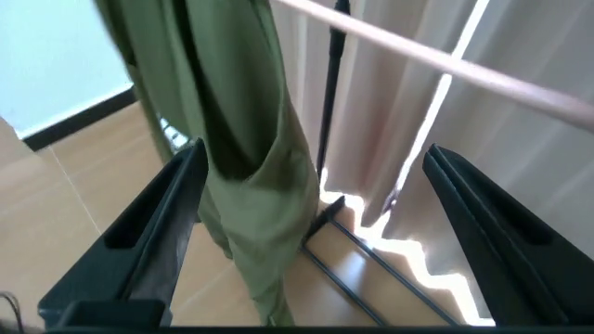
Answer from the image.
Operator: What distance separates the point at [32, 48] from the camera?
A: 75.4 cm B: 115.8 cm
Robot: B
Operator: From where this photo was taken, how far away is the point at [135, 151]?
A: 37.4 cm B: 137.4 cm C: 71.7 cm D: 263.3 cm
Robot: B
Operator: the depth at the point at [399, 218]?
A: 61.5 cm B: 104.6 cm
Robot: B
